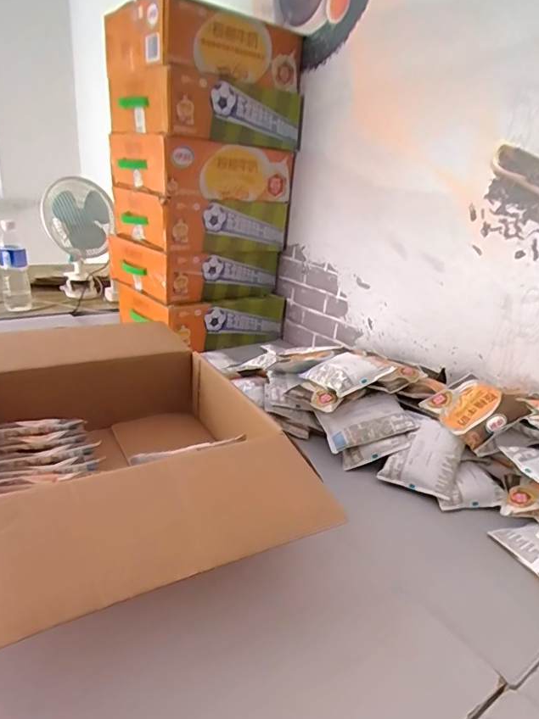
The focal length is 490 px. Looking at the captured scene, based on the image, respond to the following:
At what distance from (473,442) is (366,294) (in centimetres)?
43.2

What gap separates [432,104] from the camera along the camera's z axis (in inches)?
32.09

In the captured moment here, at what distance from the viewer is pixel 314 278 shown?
1.100 meters

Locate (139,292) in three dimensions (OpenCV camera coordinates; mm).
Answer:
(-300, -155, 1157)

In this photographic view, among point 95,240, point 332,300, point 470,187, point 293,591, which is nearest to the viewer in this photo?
point 293,591

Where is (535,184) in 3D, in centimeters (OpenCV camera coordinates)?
(37.7, -24.8, 69.8)

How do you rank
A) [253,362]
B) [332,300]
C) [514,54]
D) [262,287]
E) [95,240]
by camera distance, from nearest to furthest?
[514,54] < [253,362] < [332,300] < [262,287] < [95,240]

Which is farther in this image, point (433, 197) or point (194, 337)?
point (194, 337)

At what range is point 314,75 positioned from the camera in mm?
979

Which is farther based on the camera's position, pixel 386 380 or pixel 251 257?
pixel 251 257

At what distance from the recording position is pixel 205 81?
91.0cm

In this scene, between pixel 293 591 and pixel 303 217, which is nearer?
pixel 293 591

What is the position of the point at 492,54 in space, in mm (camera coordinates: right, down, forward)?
(318, -433, 710)

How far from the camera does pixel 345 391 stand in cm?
70.7

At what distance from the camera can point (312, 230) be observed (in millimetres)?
1088

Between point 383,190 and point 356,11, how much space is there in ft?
0.988

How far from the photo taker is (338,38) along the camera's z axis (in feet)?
3.027

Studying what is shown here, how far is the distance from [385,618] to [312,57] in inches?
38.14

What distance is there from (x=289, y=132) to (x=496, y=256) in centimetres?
52.0

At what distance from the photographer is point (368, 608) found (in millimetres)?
458

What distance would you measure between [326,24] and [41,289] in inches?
45.14

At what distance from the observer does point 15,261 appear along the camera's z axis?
133.0 centimetres

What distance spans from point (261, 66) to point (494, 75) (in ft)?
1.443
